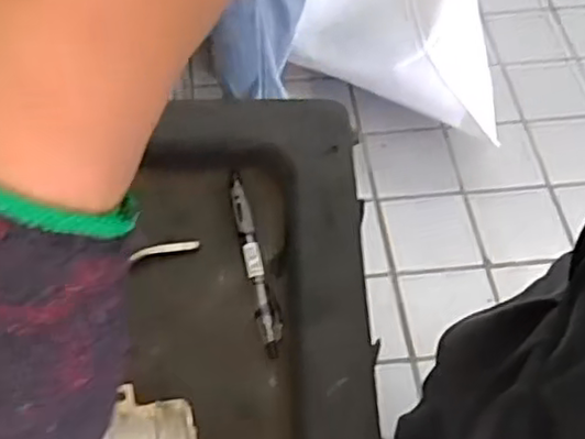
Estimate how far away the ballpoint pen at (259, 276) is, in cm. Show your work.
Edges: (232, 175), (277, 356)
Actual size parallel to the image plane ≈ 12.0 cm
Size in the image = sqrt((277 - 232)^2 + (356 - 175)^2) = 187 px
Focal length ≈ 720 px
Depth = focal length * actual size / size in the image = 720 * 12.0 / 187 = 46.2 cm
